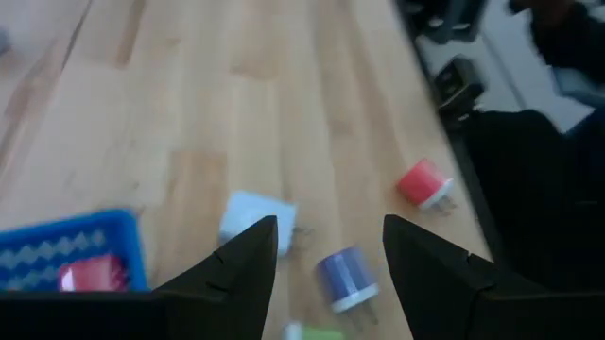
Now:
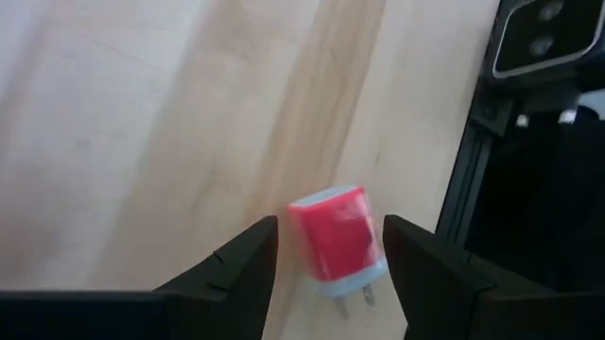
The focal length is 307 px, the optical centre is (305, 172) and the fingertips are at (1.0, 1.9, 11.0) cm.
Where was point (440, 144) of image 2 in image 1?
[439, 145]
